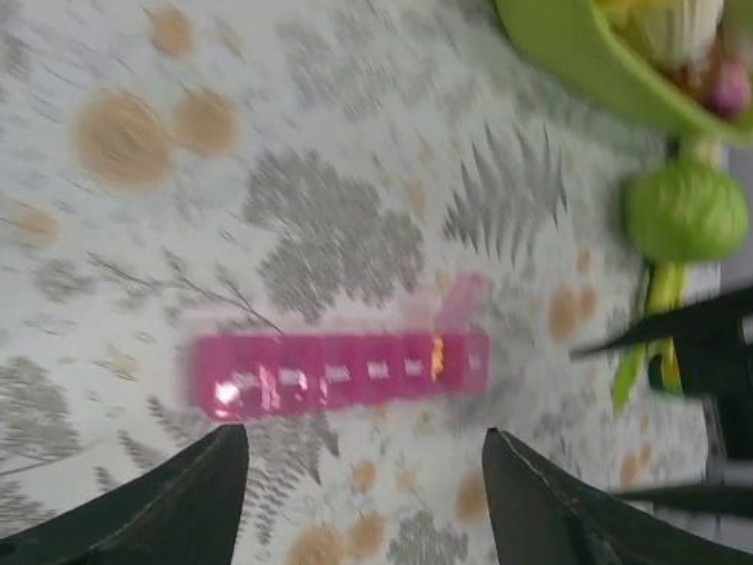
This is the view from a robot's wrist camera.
### My fingers vs the organizer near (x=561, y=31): how far apart, left to right? I need it in cm.
Right 11.7 cm.

### My fingers vs the pink pill-organizer strip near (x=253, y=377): how far apart, left to right? I need it in cm.
Left 5.3 cm.

### Determine if the end effector, advanced 7 cm along its pointing direction, would still be short of the pink pill-organizer strip. (yes/no)
Yes.

### Need depth of the organizer from the camera. I need it in cm.
36.7 cm.

